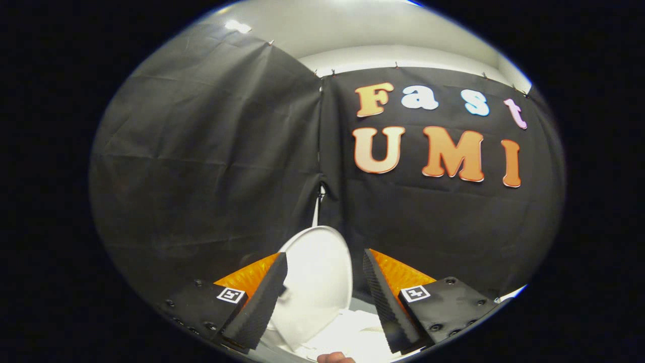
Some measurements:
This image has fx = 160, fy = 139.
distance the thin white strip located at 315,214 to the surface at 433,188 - 0.909 meters
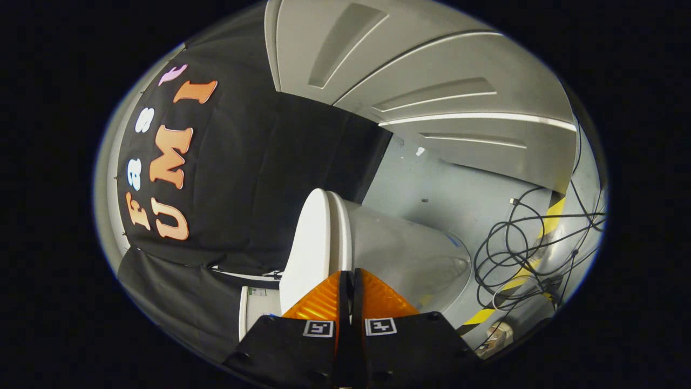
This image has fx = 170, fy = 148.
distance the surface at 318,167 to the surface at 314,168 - 0.023 meters
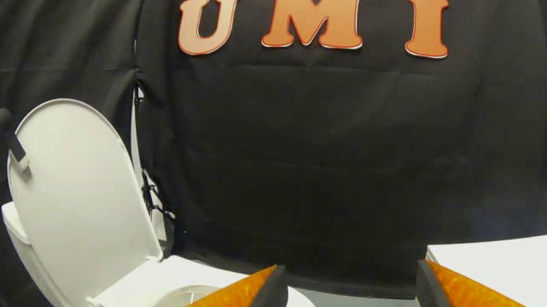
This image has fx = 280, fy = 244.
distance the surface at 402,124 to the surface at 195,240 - 1.306 meters
